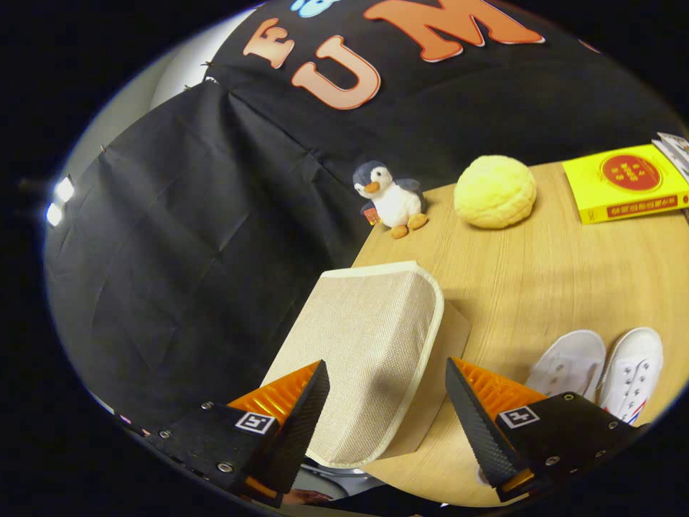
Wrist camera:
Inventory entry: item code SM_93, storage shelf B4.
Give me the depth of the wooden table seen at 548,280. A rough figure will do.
25 centimeters
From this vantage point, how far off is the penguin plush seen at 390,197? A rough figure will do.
55 centimeters
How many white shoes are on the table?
There are two white shoes on the table.
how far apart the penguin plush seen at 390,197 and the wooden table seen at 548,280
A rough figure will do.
41 centimeters
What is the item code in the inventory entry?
The item code is SM_93.
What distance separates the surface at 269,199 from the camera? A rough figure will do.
91 centimeters
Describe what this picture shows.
A wooden table holds a beige fabric box, a penguin plush, a round yellow object, a yellow box and white footwear, with a black cloth and orange letters behind it.
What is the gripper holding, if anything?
The gripper does not appear to be holding anything, as its jaws are open.
